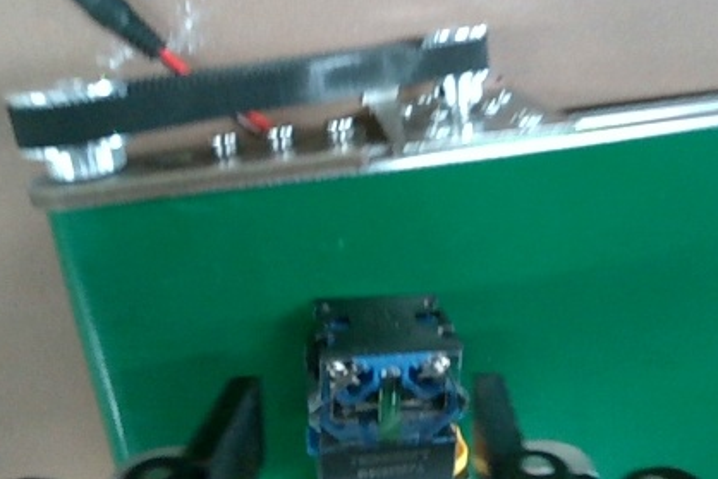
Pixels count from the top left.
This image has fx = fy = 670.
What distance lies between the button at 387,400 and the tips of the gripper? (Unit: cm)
2.6 cm
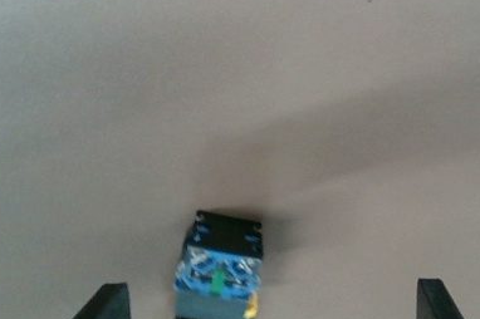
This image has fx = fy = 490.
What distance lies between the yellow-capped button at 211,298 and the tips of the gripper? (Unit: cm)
6.6 cm
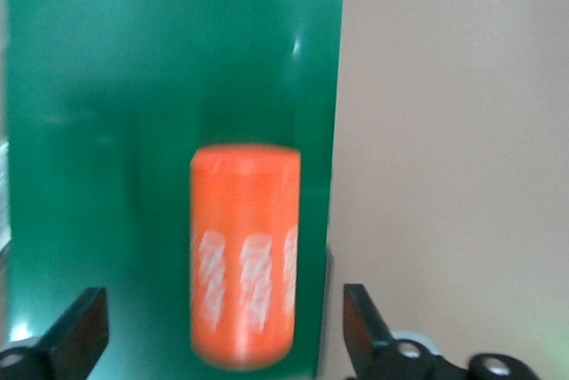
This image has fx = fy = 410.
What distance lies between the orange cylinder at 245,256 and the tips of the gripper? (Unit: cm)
2.0 cm
